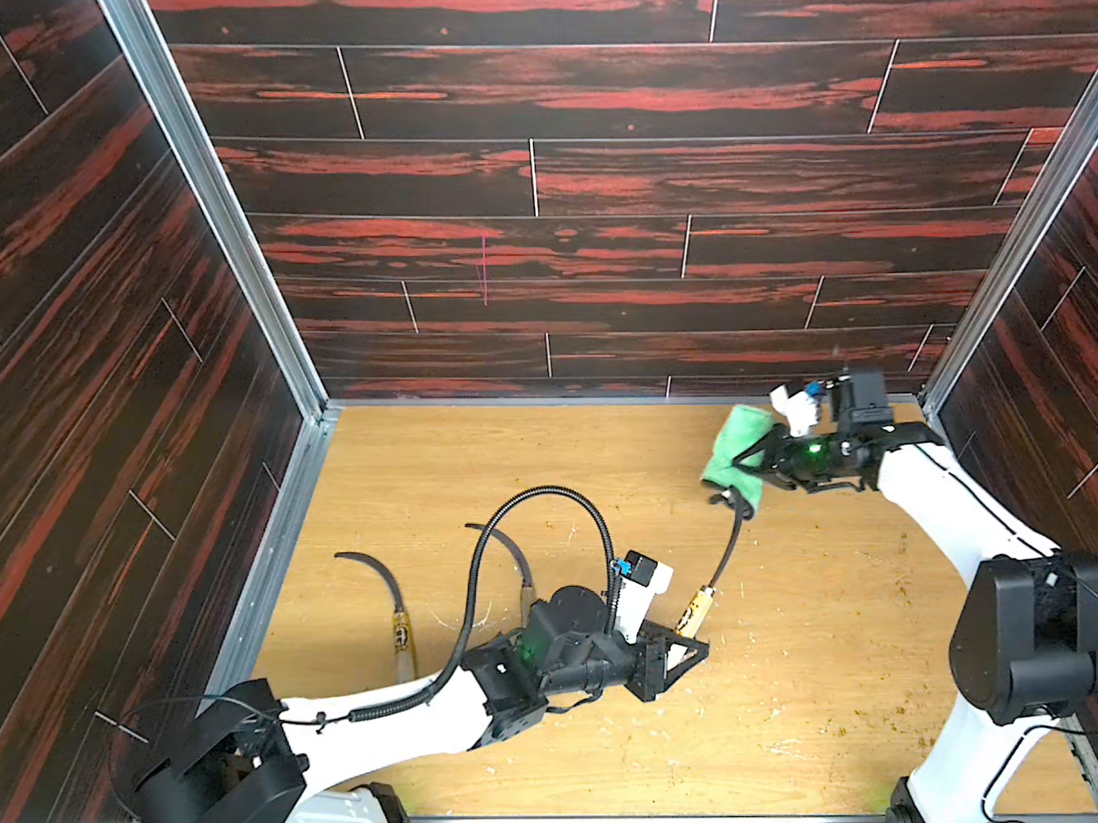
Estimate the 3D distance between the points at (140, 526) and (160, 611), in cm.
12.0
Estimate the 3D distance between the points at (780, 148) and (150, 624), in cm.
103.6
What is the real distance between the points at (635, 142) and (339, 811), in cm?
84.3
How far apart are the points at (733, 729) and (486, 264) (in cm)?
76.9
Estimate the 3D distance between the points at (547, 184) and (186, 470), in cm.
63.1
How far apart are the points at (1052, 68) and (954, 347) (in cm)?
44.5
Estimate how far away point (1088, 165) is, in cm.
87.3
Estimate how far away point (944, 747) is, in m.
0.608
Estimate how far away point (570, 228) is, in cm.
96.0
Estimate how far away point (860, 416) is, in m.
0.732
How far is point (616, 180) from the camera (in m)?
0.910
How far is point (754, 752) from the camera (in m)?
0.834
